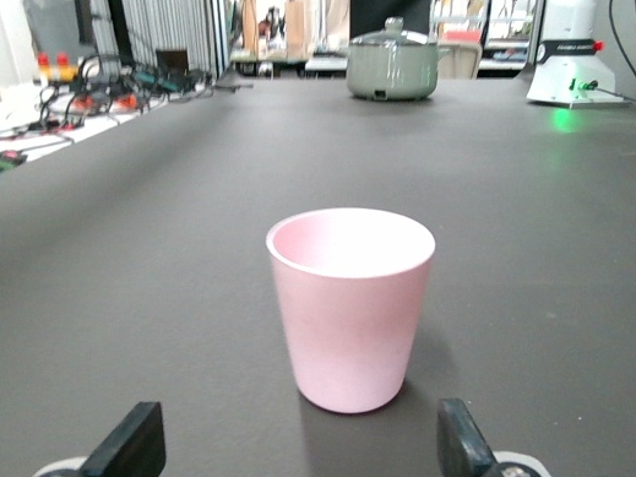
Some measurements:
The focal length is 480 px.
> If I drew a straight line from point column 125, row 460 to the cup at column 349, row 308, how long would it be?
Roughly 97 mm
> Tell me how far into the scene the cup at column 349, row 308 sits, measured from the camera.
Roughly 191 mm
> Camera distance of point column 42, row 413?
Roughly 229 mm
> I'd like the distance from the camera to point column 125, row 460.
Roughly 123 mm
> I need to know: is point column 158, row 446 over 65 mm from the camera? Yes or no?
Yes
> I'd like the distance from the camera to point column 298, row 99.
Roughly 1279 mm
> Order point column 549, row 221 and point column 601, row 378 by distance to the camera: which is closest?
Point column 601, row 378
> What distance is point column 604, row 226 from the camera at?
Roughly 432 mm
